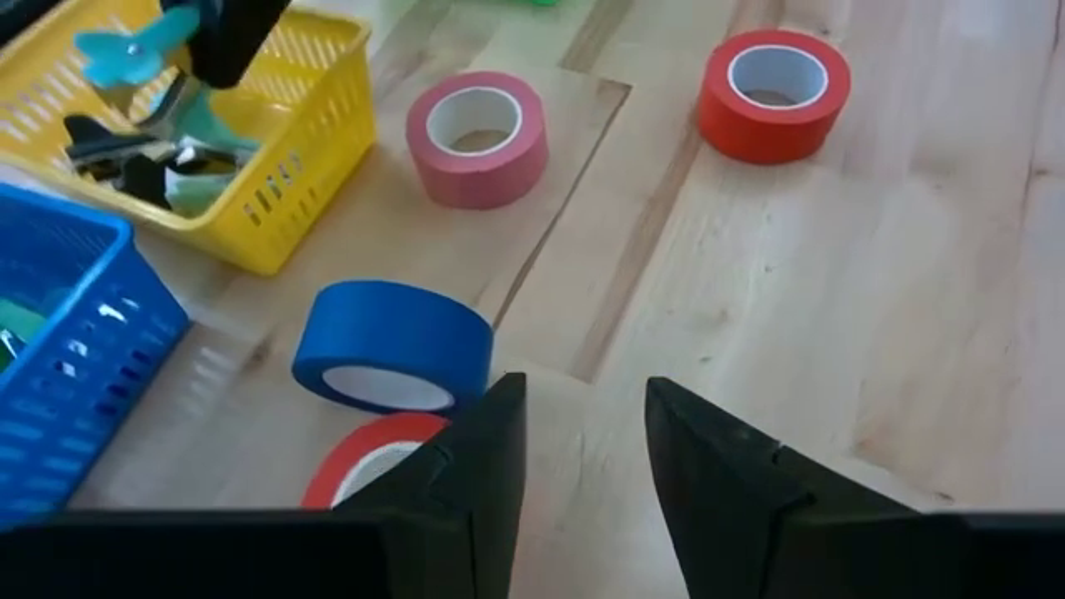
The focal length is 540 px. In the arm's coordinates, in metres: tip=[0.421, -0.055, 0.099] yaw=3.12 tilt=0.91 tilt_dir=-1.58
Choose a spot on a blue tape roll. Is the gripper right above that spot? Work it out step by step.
Blue tape roll: at (393, 355)
Spot straight below the gripper: (572, 496)
Offset right in the image ≈ -0.050 m
Offset up in the image ≈ 0.025 m
Image right, in the arm's axes = (cos(yaw), sin(yaw)) = (cos(3.12), sin(3.12)) = (-1.000, 0.022)
Image up, in the arm's axes = (-sin(yaw), cos(yaw)) = (-0.022, -1.000)
Move = offset right × image right + offset up × image up = -0.050 × (-1.000, 0.022) + 0.025 × (-0.022, -1.000) = (0.049, -0.026) m
Target = tip + move = (0.421, -0.055) + (0.049, -0.026) = (0.470, -0.081) m
Distance to move = √(0.049² + (-0.026)²) = 0.055 m
Lined up (within 0.02 m)? 0.055 ≥ 0.02, so no
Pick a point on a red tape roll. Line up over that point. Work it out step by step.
Red tape roll: at (777, 74)
Spot straight below the gripper: (572, 496)
Offset right in the image ≈ 0.101 m
Offset up in the image ≈ 0.181 m
Image right, in the arm's axes = (cos(yaw), sin(yaw)) = (cos(3.12), sin(3.12)) = (-1.000, 0.022)
Image up, in the arm's axes = (-sin(yaw), cos(yaw)) = (-0.022, -1.000)
Move = offset right × image right + offset up × image up = 0.101 × (-1.000, 0.022) + 0.181 × (-0.022, -1.000) = (-0.105, -0.179) m
Target = tip + move = (0.421, -0.055) + (-0.105, -0.179) = (0.316, -0.234) m
Distance to move = √((-0.105)² + (-0.179)²) = 0.208 m
Lined up before the move (within 0.02 m)? 0.208 ≥ 0.02, so no
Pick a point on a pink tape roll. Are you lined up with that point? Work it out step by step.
Pink tape roll: at (486, 100)
Spot straight below the gripper: (572, 496)
Offset right in the image ≈ -0.034 m
Offset up in the image ≈ 0.171 m
Image right, in the arm's axes = (cos(yaw), sin(yaw)) = (cos(3.12), sin(3.12)) = (-1.000, 0.022)
Image up, in the arm's axes = (-sin(yaw), cos(yaw)) = (-0.022, -1.000)
Move = offset right × image right + offset up × image up = -0.034 × (-1.000, 0.022) + 0.171 × (-0.022, -1.000) = (0.030, -0.172) m
Target = tip + move = (0.421, -0.055) + (0.030, -0.172) = (0.451, -0.227) m
Distance to move = √(0.030² + (-0.172)²) = 0.175 m
Lined up (within 0.02 m)? 0.175 ≥ 0.02, so no
